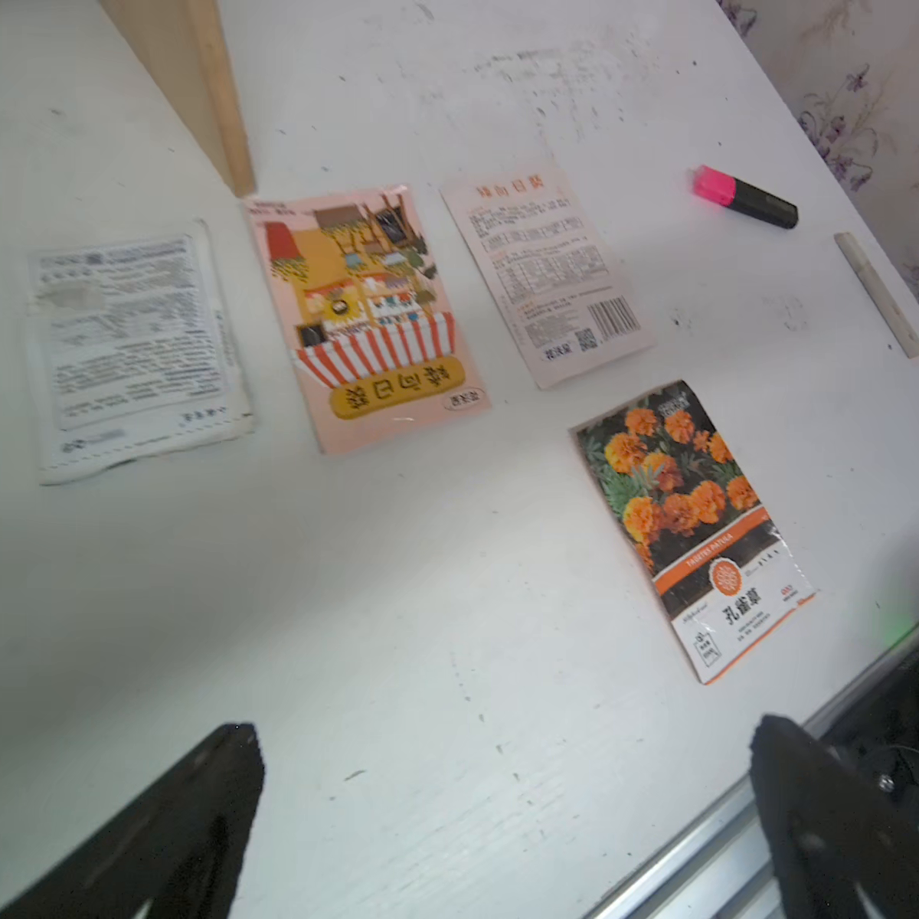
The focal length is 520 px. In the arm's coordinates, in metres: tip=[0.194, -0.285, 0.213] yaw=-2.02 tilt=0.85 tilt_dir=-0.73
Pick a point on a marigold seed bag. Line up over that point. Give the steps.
Marigold seed bag: pixel (688, 524)
Spot straight below the gripper: (392, 680)
Gap right in the image ≈ 0.197 m
Gap up in the image ≈ 0.091 m
Image right, in the arm's axes = (cos(yaw), sin(yaw)) = (cos(-2.02), sin(-2.02)) = (-0.434, -0.901)
Image up, in the arm's axes = (-sin(yaw), cos(yaw)) = (0.901, -0.434)
Move = gap right · image right + gap up · image up = 0.197 · (-0.434, -0.901) + 0.091 · (0.901, -0.434) = (-0.004, -0.217) m
Target = tip + move = (0.194, -0.285) + (-0.004, -0.217) = (0.190, -0.502) m
Distance to move = √((-0.004)² + (-0.217)²) = 0.217 m
Lined up before the move (within 0.02 m)? 0.217 ≥ 0.02, so no
